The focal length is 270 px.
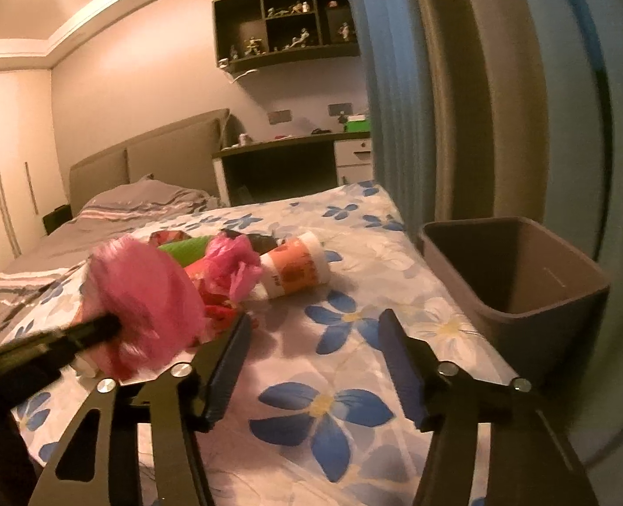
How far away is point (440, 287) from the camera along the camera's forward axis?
299 millimetres

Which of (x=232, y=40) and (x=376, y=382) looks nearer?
(x=376, y=382)

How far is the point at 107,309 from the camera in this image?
13.0 cm

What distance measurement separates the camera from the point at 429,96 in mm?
539

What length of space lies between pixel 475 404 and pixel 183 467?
0.08 m

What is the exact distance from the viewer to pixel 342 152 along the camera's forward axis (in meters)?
1.47

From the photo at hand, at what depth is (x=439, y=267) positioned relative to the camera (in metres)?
0.30

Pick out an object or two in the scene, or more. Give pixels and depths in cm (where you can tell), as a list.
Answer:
- grey bin (548,315)
- pink bag (143,302): 13.7 cm

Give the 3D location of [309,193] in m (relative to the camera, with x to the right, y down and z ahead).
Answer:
(-0.010, -0.382, 1.722)

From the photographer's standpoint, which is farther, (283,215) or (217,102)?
(217,102)

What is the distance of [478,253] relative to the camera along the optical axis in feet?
1.31

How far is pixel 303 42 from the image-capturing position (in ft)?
4.87

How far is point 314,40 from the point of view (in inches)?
58.29

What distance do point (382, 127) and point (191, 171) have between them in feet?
4.42

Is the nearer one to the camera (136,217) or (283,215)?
(283,215)

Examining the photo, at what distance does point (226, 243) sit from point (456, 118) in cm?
48.1

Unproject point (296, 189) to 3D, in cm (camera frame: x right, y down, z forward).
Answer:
(-10.0, -41.8, 175.9)

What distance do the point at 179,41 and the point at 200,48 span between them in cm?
24.5
